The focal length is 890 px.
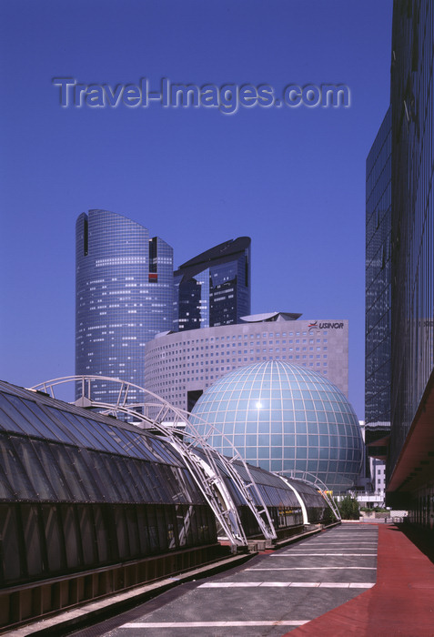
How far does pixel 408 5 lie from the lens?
43.6 metres

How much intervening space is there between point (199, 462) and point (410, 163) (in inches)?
715

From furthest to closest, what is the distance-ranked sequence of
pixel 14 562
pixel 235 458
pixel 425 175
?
pixel 235 458 > pixel 425 175 > pixel 14 562

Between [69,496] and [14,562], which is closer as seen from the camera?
[14,562]

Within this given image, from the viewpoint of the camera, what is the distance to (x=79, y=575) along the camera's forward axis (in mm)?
22250

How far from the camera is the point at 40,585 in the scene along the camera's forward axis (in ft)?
64.5

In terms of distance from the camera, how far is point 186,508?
122 feet

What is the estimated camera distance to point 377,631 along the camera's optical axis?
2009 centimetres

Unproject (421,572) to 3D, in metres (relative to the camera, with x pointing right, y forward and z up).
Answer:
(8.42, 36.81, -10.46)

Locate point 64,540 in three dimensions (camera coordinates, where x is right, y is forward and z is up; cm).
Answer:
(-381, 2231, -553)

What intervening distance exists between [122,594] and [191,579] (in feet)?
25.2

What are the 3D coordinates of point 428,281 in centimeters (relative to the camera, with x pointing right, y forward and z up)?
(629, 2653, 109)

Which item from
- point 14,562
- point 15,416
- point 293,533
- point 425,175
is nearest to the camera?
point 14,562

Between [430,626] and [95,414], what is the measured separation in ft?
54.9

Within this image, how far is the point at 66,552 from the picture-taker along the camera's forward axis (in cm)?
2233

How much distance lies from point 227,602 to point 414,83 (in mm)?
23136

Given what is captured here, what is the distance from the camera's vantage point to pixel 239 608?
24.3m

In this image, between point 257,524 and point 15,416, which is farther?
point 257,524

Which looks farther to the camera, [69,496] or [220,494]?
[220,494]

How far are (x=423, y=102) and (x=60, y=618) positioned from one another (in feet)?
61.2

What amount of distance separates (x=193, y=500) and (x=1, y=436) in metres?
19.6

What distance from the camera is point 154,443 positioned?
3809 centimetres

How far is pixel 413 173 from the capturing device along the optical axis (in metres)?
38.9
